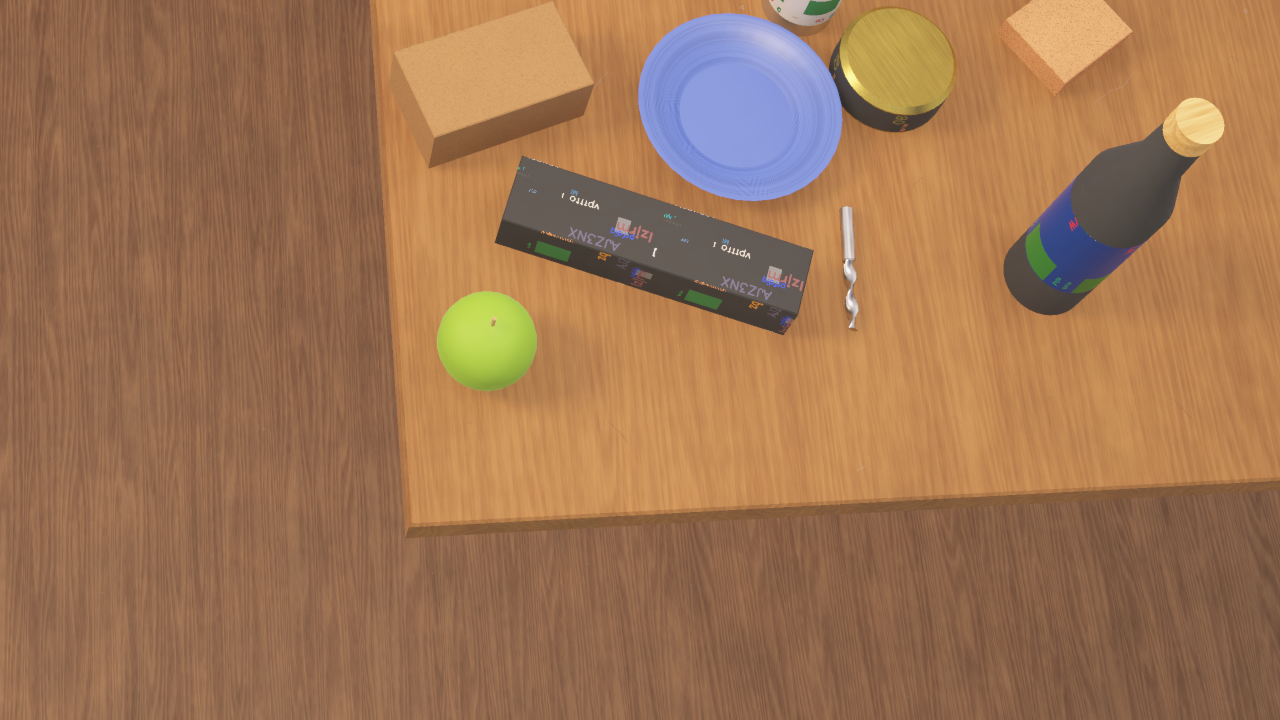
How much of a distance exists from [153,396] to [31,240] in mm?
231

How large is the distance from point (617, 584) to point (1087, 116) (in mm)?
934

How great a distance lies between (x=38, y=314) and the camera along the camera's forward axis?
2080mm

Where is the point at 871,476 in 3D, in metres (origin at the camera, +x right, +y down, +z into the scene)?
(0.151, 0.076, 1.217)

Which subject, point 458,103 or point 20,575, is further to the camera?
point 20,575

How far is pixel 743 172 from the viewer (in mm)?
1268

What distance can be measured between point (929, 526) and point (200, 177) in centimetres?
94.4

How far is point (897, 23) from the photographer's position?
1.301 m

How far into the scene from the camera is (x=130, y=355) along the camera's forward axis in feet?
6.837

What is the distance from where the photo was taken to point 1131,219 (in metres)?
1.148

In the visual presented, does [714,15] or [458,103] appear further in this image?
[714,15]

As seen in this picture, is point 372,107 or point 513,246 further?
point 372,107

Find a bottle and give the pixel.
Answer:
(1108, 212)

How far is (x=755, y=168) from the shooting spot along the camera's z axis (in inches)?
50.13

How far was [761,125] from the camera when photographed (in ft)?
4.223

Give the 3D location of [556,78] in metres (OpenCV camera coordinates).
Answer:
(-0.055, -0.184, 1.221)

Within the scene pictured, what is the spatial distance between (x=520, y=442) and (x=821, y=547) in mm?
1038

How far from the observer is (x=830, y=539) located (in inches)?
85.36
